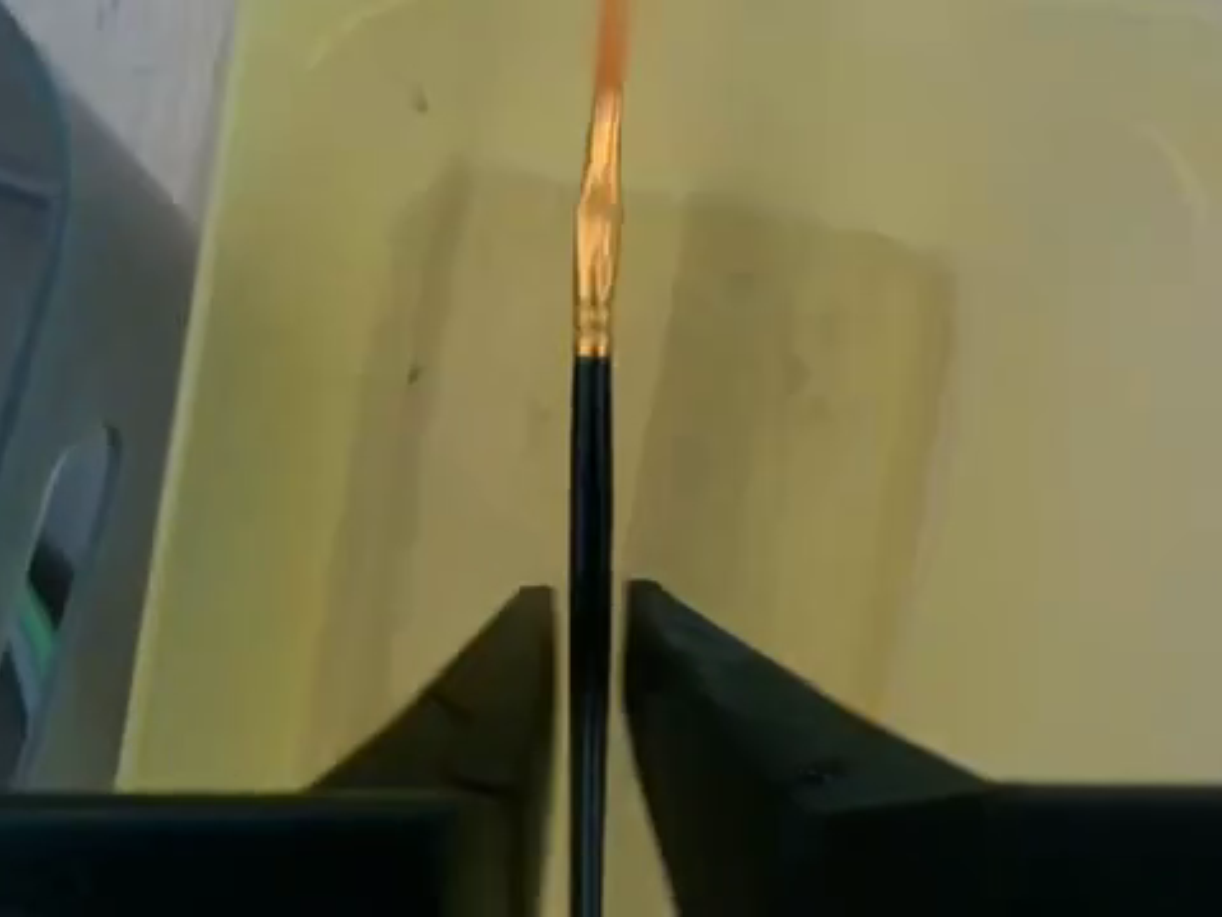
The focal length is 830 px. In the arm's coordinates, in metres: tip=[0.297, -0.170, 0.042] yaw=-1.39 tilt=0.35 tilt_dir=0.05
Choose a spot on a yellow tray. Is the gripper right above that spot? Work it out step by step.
Yellow tray: at (1009, 459)
Going straight down, the gripper lands at: (546, 563)
Gap right in the image: about 0.091 m
Gap up in the image: about 0.020 m
Image right, in the arm's axes = (cos(yaw), sin(yaw)) = (cos(-1.39), sin(-1.39)) = (0.180, -0.984)
Image up, in the arm's axes = (-sin(yaw), cos(yaw)) = (0.984, 0.180)
Move = gap right * image right + gap up * image up = 0.091 * (0.180, -0.984) + 0.020 * (0.984, 0.180) = (0.036, -0.086) m
Target = tip + move = (0.297, -0.170) + (0.036, -0.086) = (0.333, -0.256) m
Distance to move = sqrt(0.036^2 + (-0.086)^2) = 0.093 m
Lined up (within 0.02 m)? 0.093 >= 0.02, so no
